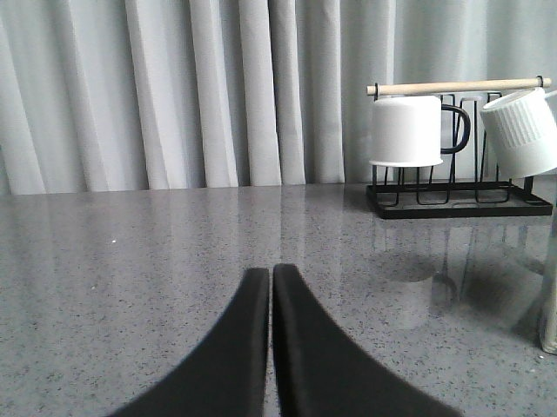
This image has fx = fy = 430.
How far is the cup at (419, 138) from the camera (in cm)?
53.9
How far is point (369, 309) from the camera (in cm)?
37.5
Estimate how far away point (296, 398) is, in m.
0.064
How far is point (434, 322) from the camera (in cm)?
35.3
